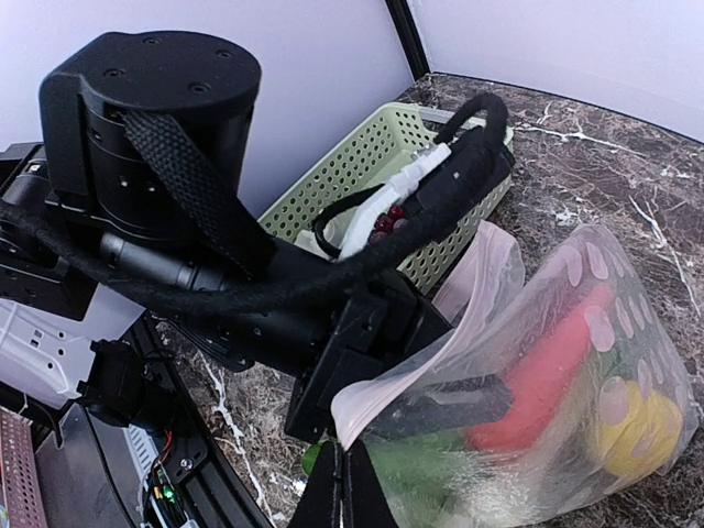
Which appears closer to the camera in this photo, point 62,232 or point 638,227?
point 62,232

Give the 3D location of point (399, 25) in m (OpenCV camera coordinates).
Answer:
(0.117, -0.484, 0.653)

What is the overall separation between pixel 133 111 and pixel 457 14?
68.5 cm

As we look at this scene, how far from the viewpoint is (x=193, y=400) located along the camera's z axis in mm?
436

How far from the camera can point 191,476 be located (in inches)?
14.37

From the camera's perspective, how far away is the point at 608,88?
1.438 feet

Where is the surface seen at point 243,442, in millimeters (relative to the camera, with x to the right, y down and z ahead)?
(-108, 196, 375)

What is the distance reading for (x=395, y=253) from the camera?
0.10m

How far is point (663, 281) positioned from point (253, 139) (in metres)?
0.60

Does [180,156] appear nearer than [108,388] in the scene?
Yes

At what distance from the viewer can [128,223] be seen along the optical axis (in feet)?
0.38

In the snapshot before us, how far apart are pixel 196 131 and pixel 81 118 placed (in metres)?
0.04

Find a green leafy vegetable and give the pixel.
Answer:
(418, 468)

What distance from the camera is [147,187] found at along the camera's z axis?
10.1 centimetres

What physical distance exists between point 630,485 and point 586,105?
52.7 cm

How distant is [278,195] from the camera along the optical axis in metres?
0.66

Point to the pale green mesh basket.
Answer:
(363, 165)

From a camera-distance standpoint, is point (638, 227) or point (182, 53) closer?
point (182, 53)

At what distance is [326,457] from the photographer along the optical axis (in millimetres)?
81
